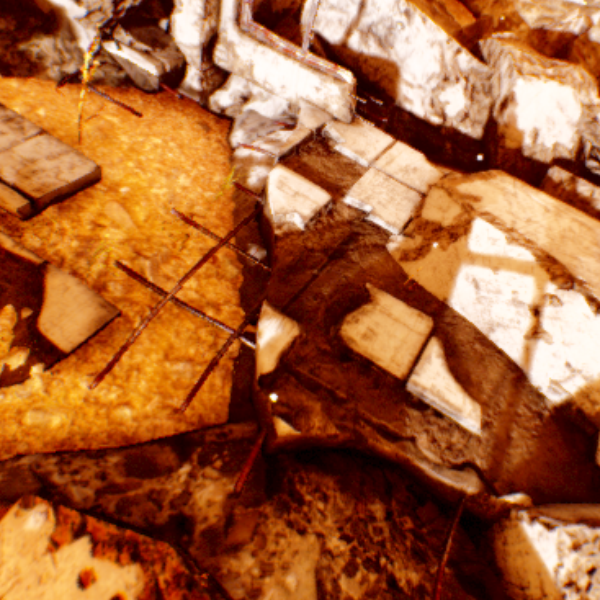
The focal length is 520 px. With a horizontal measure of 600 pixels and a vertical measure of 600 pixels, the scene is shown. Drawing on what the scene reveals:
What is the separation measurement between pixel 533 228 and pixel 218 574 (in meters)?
3.07

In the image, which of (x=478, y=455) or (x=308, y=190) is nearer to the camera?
(x=478, y=455)

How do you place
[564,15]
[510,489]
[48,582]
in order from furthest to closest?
[564,15] > [510,489] > [48,582]

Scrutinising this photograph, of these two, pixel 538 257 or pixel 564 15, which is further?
pixel 564 15

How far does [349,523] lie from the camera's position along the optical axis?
113 inches

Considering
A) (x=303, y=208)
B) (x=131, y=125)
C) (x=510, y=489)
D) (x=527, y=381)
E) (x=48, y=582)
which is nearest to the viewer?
(x=48, y=582)

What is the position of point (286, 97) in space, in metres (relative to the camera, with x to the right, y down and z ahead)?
(-0.11, -1.90, 4.74)

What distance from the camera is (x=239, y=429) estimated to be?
3.33 meters

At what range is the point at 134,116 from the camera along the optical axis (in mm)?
4725

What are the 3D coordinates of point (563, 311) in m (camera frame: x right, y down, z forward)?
(1.77, 0.07, 3.33)

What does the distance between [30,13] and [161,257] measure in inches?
99.6

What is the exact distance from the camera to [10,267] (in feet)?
11.6

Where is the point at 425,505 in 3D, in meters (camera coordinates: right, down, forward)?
(0.76, 1.18, 3.17)

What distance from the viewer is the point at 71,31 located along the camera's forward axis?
4.63m

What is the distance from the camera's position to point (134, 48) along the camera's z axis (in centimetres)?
479

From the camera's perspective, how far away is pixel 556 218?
162 inches

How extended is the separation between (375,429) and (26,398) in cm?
197

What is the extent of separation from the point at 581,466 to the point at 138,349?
2.81 meters

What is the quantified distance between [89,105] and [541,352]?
4.12 m

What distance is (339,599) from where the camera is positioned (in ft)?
8.39

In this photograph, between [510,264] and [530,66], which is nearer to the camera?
[510,264]

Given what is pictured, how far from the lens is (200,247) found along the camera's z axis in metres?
4.25

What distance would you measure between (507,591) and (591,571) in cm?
55
